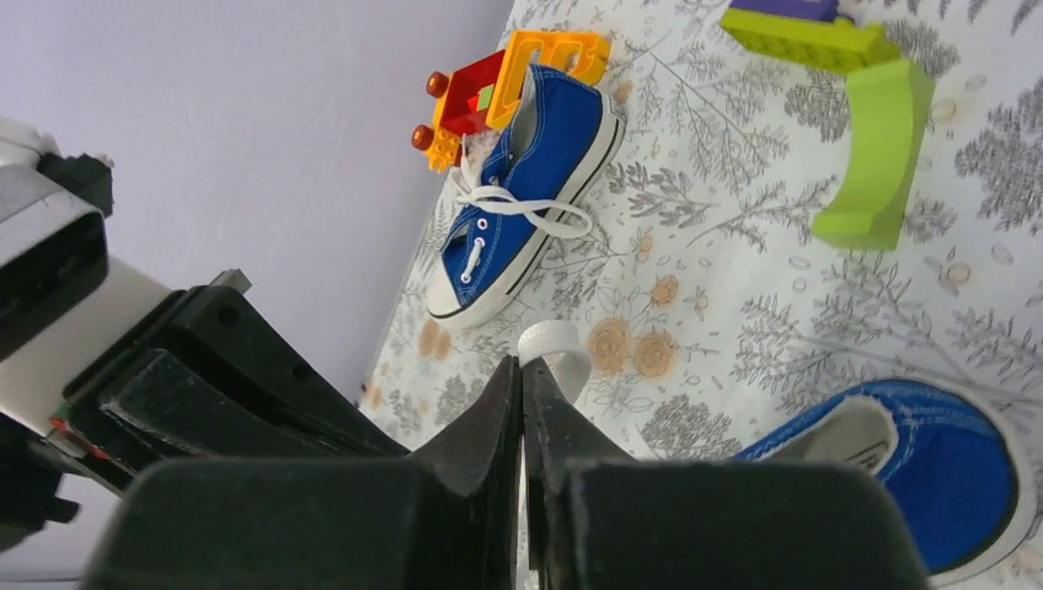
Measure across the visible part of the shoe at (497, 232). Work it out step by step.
True size ~ 24.1 cm
Edges: (434, 318), (601, 92)
Size in the image = sqrt((601 - 434)**2 + (318 - 92)**2) = 281 px
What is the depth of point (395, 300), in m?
0.790
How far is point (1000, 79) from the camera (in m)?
0.208
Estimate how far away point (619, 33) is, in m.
0.427
